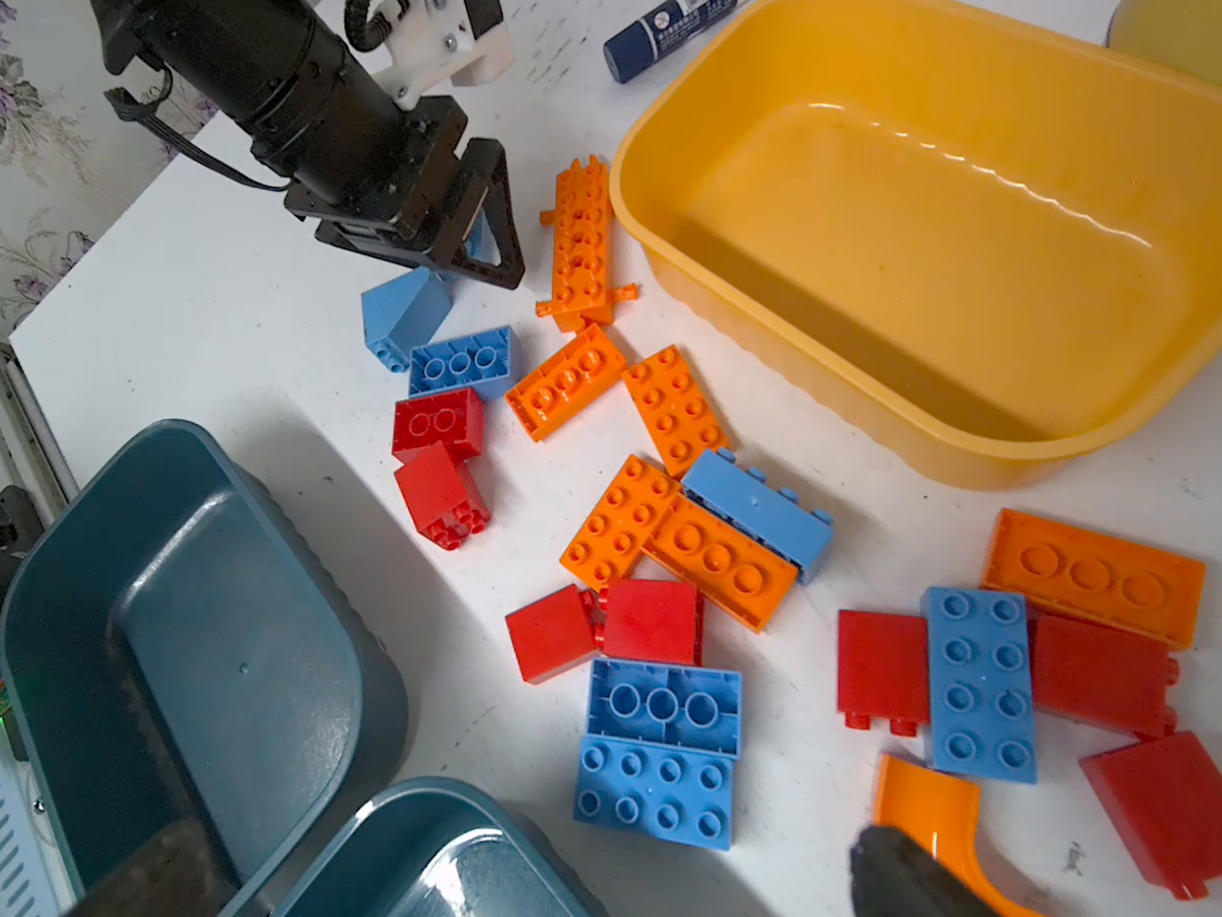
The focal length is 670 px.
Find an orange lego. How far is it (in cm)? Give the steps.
Pixel: (1093, 577)
Edge pixels: (1084, 618), (1109, 535)
Apparent size = √((1109 − 1084)² + (618 − 535)²) = 87 px
Physical size ≈ 3.2 cm
Distance = focal length × physical size ÷ apparent size = 670 × 3.2 ÷ 87 = 24.6 cm
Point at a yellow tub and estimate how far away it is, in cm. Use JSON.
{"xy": [975, 216], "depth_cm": 32.1}
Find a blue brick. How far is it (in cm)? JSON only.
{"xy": [975, 622], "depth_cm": 25.2}
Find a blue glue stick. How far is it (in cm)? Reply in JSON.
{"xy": [705, 2], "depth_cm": 41.2}
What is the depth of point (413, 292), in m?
0.400
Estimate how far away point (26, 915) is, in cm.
37.6
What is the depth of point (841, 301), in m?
0.331
